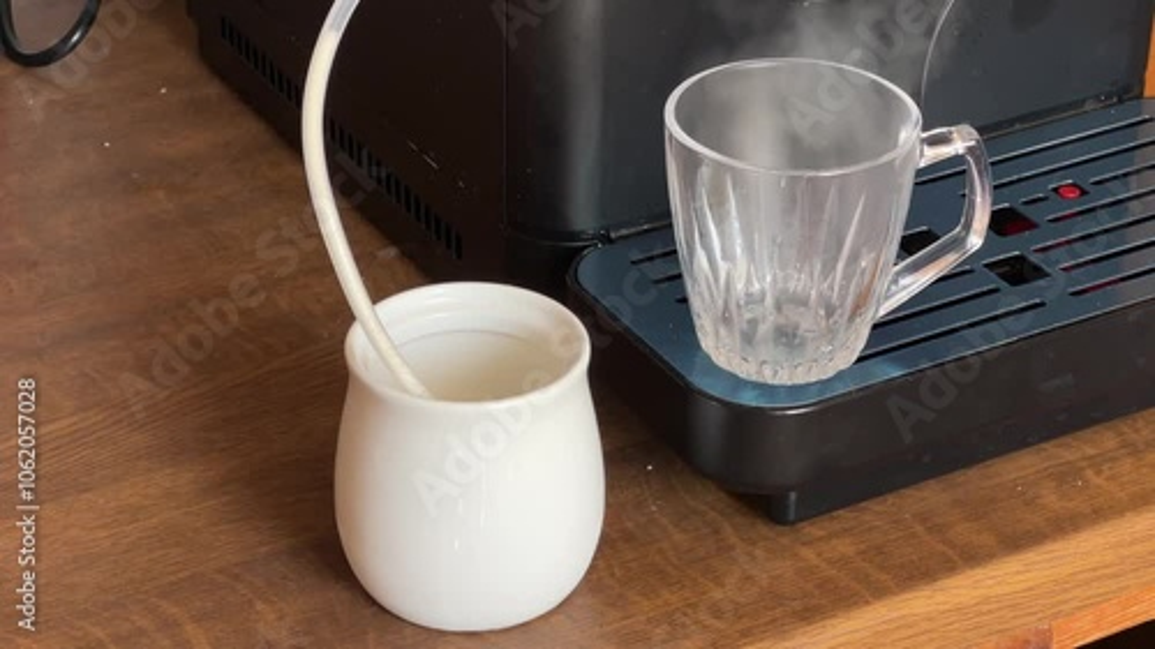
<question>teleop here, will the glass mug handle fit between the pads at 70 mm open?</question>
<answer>Yep</answer>
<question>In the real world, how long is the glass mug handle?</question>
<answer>63 mm</answer>
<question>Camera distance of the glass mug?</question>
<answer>918 mm</answer>
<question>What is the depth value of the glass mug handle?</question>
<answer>943 mm</answer>
